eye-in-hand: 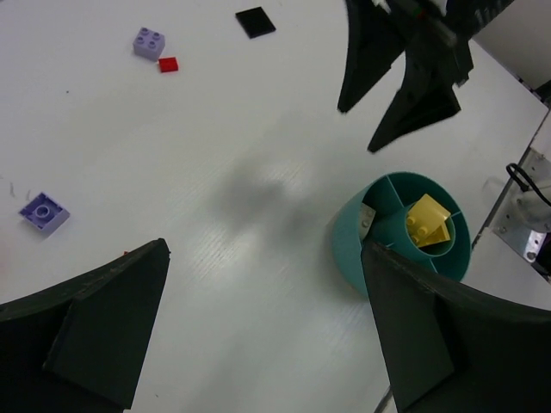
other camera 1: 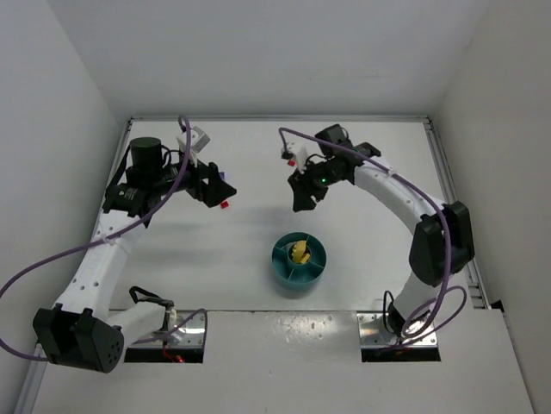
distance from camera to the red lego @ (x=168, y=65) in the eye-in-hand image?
46.0 centimetres

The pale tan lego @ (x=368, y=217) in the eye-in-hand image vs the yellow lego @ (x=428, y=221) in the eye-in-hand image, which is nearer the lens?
The yellow lego

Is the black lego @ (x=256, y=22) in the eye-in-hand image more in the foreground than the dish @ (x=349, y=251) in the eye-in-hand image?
No

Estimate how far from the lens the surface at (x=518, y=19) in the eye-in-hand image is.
65.2 centimetres

